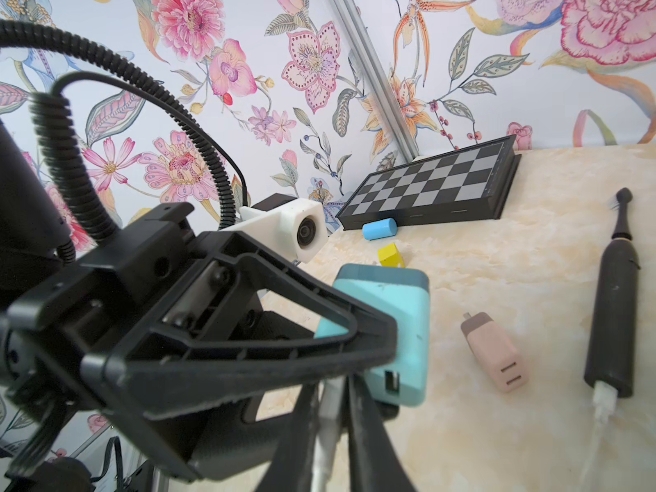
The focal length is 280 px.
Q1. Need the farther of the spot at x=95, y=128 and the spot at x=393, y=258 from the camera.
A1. spot at x=95, y=128

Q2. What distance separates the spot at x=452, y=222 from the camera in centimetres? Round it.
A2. 42

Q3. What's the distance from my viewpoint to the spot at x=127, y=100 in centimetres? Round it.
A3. 50

